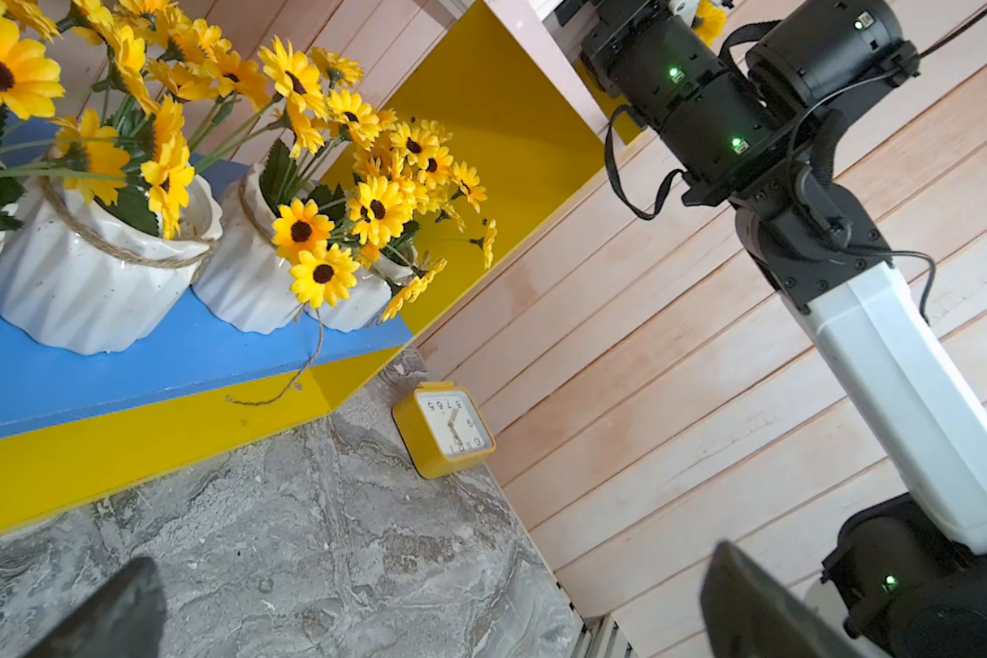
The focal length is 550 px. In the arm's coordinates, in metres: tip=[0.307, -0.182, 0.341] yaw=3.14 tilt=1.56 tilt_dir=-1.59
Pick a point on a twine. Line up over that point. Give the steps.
Twine: pixel (97, 241)
Going straight down, the gripper lands: below the picture
Gap right in the picture ≈ -0.099 m
Gap up in the picture ≈ 0.158 m
Picture right, in the arm's axes = (cos(yaw), sin(yaw)) = (cos(3.14), sin(3.14)) = (-1.000, 0.002)
Picture up, in the arm's axes = (-sin(yaw), cos(yaw)) = (-0.002, -1.000)
Move = gap right × picture right + gap up × picture up = -0.099 × (-1.000, 0.002) + 0.158 × (-0.002, -1.000) = (0.099, -0.158) m
Target = tip + move = (0.307, -0.182) + (0.099, -0.158) = (0.406, -0.340) m
Length of the move = √(0.099² + (-0.158)²) = 0.186 m
Lined up before moving (within 0.02 m)? 0.186 ≥ 0.02, so no
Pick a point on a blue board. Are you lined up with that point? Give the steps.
Blue board: pixel (0, 387)
Going straight down, the gripper lands: below the picture
Gap right in the picture ≈ -0.096 m
Gap up in the picture ≈ 0.130 m
Picture right, in the arm's axes = (cos(yaw), sin(yaw)) = (cos(3.14), sin(3.14)) = (-1.000, 0.002)
Picture up, in the arm's axes = (-sin(yaw), cos(yaw)) = (-0.002, -1.000)
Move = gap right × picture right + gap up × picture up = -0.096 × (-1.000, 0.002) + 0.130 × (-0.002, -1.000) = (0.096, -0.130) m
Target = tip + move = (0.307, -0.182) + (0.096, -0.130) = (0.403, -0.312) m
Length of the move = √(0.096² + (-0.130)²) = 0.162 m
Lined up (within 0.02 m)? 0.162 ≥ 0.02, so no
